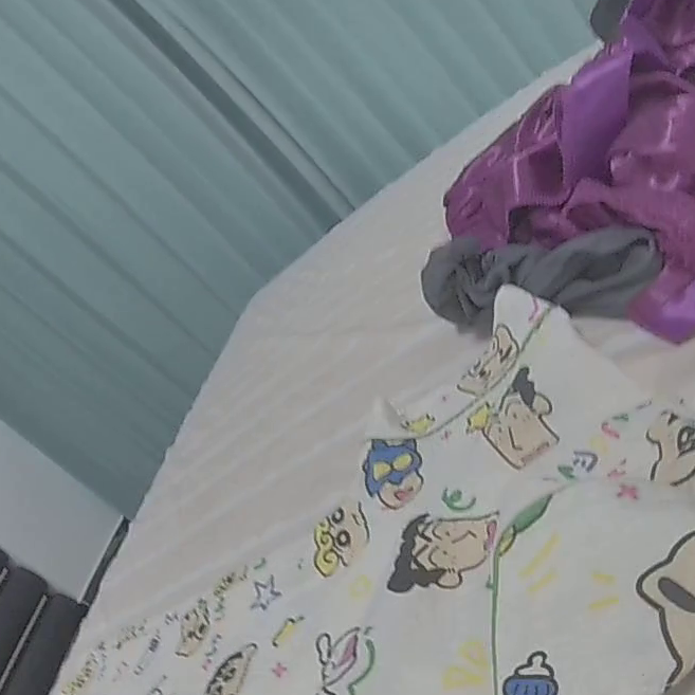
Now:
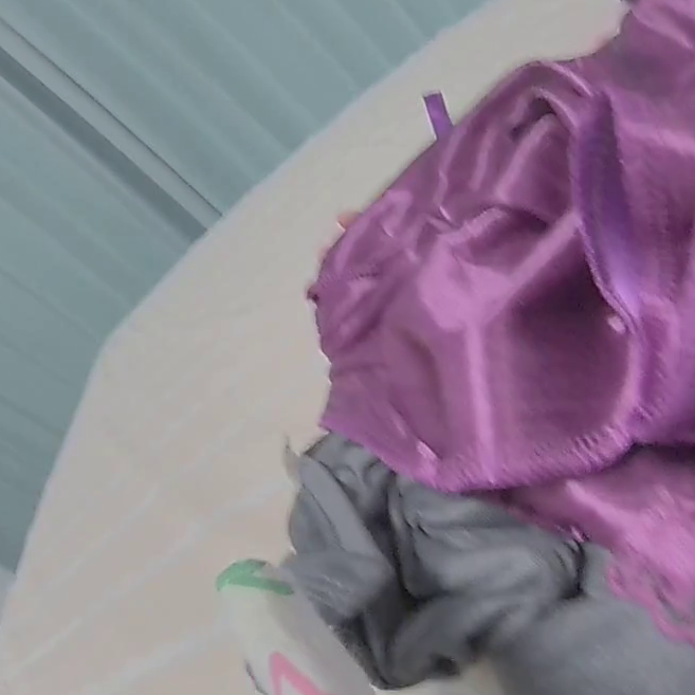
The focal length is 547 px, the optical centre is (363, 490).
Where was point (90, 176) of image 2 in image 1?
[247, 167]
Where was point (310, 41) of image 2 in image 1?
[438, 73]
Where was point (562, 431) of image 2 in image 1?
[542, 192]
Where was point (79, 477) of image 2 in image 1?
[242, 367]
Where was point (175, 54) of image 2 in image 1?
[327, 75]
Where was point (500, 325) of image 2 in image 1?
[523, 162]
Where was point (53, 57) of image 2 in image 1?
[228, 67]
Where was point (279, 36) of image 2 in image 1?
[413, 67]
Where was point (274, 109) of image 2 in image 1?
[406, 126]
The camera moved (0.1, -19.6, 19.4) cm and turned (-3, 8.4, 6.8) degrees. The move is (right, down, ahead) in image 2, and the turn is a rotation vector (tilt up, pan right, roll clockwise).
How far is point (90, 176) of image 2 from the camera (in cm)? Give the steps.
In image 1: (247, 167)
Lens distortion: too large to triangulate
Estimated depth ≈ 108.5 cm
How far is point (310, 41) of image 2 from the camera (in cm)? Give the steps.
In image 1: (438, 73)
Lens distortion: too large to triangulate
Estimated depth ≈ 94.8 cm
